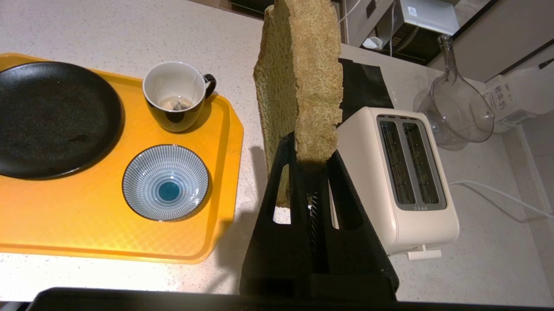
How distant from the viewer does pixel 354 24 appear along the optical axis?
82.64 inches

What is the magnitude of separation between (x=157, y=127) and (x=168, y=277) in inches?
9.35

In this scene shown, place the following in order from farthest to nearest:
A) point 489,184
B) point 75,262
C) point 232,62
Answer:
point 489,184
point 232,62
point 75,262

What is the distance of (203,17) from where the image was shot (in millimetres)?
581

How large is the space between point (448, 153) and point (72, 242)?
0.78m

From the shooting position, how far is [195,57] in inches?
21.11

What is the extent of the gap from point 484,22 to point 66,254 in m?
1.57

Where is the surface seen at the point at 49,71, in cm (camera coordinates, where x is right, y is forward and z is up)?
(-35.7, 43.5, 13.3)

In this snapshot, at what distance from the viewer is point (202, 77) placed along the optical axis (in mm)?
421

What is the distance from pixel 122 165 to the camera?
0.43 metres

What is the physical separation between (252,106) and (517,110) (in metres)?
0.62

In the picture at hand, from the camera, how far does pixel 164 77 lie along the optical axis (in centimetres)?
42.9

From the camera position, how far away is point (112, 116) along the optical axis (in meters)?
0.44

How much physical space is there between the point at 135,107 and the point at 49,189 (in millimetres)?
173

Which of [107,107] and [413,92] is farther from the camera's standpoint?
[413,92]

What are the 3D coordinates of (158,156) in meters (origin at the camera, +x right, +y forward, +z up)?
(-0.171, 0.404, -0.001)

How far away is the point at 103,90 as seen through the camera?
1.474 ft

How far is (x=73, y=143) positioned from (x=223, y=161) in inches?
8.75

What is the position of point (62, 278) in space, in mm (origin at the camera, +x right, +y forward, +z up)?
(-275, 354, -160)

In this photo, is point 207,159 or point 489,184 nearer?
point 207,159

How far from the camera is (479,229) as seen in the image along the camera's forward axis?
61.2 centimetres

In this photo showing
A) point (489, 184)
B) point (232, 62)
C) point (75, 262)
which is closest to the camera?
point (75, 262)

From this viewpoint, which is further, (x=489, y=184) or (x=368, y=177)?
(x=489, y=184)
